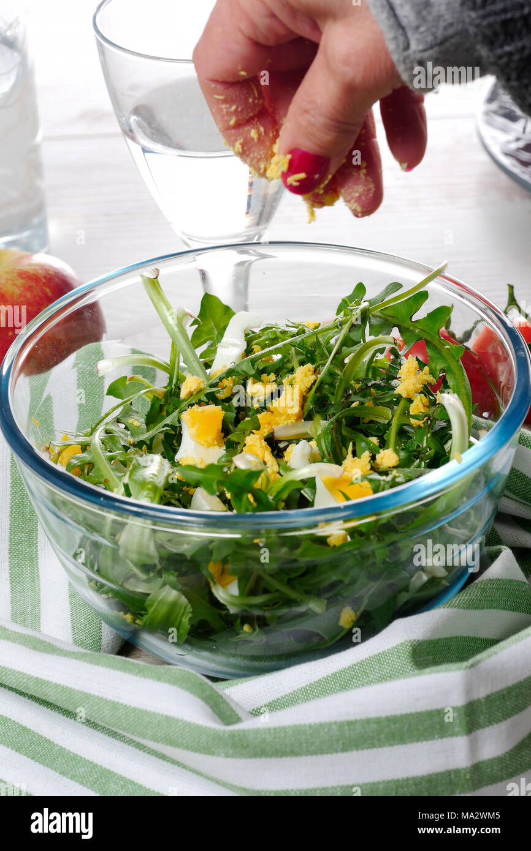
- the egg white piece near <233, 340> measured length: 3.0 centimetres
